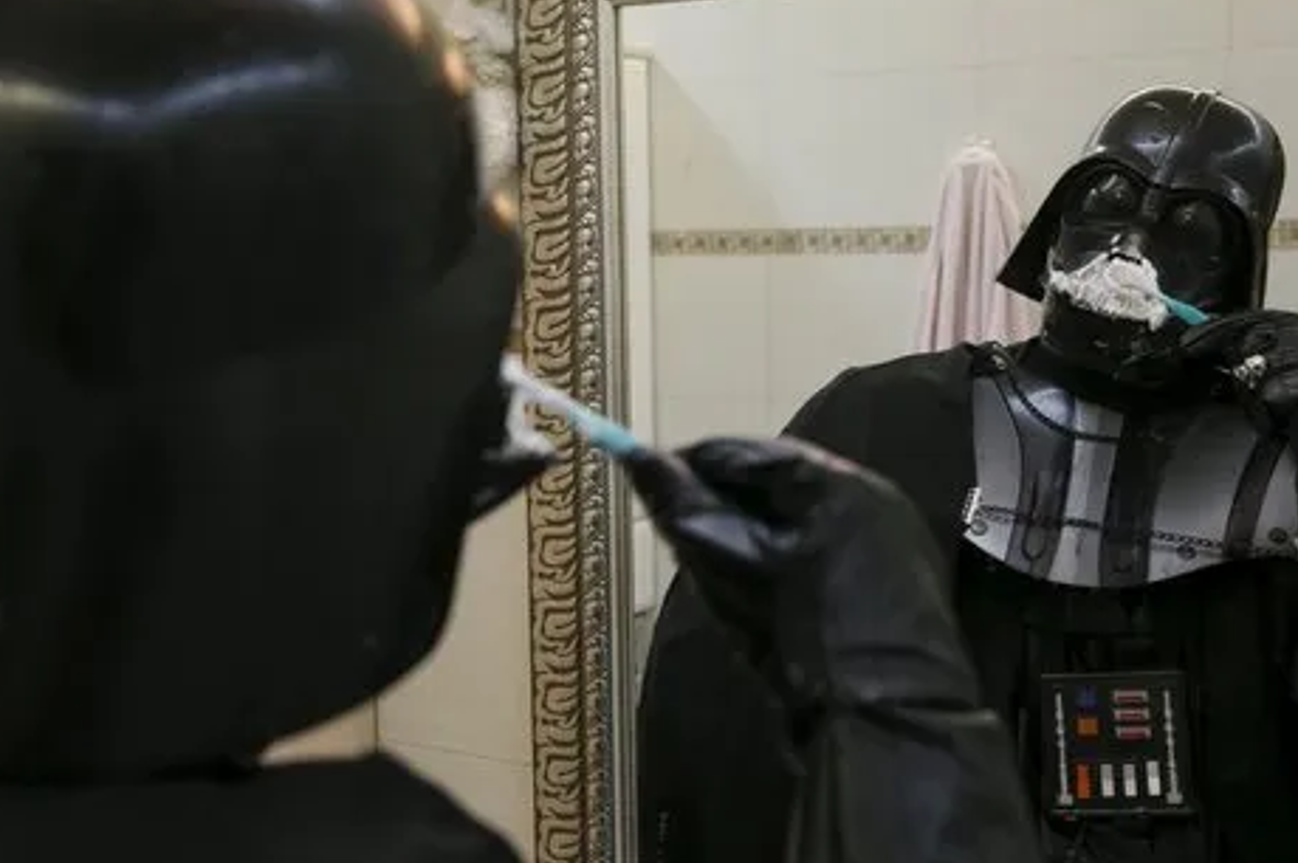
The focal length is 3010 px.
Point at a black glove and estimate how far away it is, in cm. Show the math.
Pixel: (811, 573)
Opposite edges: (653, 455), (972, 703)
Size in the image = √((972 − 653)² + (703 − 455)²) = 404 px
Physical size ≈ 15.7 cm
Distance from the camera = focal length × physical size ÷ size in the image = 3010 × 15.7 ÷ 404 = 117.0 cm
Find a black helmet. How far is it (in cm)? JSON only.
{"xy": [134, 362], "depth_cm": 105.7}
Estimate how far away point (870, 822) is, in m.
1.148
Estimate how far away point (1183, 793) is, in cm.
159.5
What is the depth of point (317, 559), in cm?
109.4
